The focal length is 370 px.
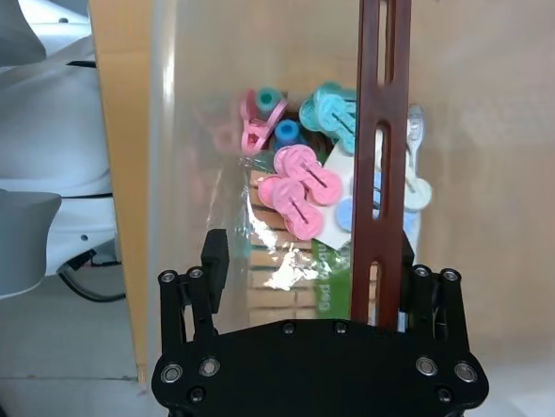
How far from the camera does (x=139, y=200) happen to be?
0.33 m

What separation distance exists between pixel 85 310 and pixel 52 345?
4.98 inches

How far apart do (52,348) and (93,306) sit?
15.3 centimetres

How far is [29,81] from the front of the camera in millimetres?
419

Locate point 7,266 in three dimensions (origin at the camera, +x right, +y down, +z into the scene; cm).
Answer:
(-22.0, 4.7, 29.9)

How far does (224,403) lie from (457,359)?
71 mm

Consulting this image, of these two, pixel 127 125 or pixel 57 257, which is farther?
pixel 57 257

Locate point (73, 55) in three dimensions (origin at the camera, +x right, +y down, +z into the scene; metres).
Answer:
(-0.236, -0.178, 0.422)

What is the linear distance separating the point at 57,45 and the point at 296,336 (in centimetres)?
43.4

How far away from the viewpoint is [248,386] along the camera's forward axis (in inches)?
4.20

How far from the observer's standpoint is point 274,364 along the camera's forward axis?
113 mm

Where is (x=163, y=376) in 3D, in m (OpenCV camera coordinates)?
(-0.034, 0.050, 0.110)

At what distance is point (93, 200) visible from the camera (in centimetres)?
46.8

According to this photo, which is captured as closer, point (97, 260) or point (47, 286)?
point (97, 260)

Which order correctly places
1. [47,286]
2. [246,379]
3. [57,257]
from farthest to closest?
[47,286], [57,257], [246,379]

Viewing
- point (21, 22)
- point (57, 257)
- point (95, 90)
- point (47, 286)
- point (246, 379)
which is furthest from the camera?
point (47, 286)

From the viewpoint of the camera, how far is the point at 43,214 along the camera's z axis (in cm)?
32.6

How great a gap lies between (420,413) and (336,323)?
1.41 inches

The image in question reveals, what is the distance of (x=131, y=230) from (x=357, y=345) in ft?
0.89

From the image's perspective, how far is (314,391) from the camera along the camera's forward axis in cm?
10.5

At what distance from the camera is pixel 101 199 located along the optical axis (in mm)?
469

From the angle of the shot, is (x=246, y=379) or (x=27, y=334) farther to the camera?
(x=27, y=334)

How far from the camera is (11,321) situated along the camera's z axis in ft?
2.87
